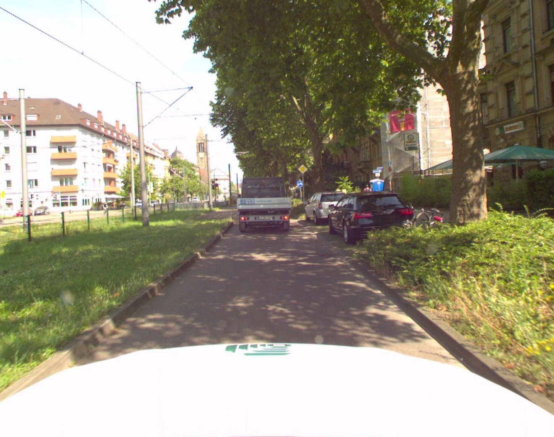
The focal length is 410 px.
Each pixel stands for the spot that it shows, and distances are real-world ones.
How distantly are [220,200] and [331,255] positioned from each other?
4740 centimetres

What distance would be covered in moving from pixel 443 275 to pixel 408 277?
0.76m

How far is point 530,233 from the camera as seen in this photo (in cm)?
583

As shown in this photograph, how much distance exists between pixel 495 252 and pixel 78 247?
11663mm

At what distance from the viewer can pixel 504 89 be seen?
25.6 metres

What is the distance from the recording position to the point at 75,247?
12742 mm

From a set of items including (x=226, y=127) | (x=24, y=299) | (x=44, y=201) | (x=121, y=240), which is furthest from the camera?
(x=44, y=201)

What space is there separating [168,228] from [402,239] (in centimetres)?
1412

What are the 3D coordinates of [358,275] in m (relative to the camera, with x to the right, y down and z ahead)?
(1.46, 1.00, 7.65)

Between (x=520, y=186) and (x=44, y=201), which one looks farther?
(x=44, y=201)

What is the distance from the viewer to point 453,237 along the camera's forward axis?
6628mm

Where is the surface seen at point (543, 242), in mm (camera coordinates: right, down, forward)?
(3571, 298, 5769)

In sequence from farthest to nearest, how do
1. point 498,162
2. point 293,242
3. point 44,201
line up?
1. point 44,201
2. point 498,162
3. point 293,242

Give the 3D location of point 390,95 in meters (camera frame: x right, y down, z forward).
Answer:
(3.01, -3.29, 10.92)

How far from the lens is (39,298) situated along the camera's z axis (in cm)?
622

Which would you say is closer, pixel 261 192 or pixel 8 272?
pixel 8 272

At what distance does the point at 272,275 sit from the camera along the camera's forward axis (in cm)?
777

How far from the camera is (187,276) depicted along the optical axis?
779 cm

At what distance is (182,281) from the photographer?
735 centimetres

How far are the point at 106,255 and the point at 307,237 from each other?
6.80m

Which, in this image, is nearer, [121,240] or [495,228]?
[495,228]

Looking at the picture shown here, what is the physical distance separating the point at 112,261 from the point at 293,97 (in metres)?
6.62

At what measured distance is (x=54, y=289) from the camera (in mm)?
6789
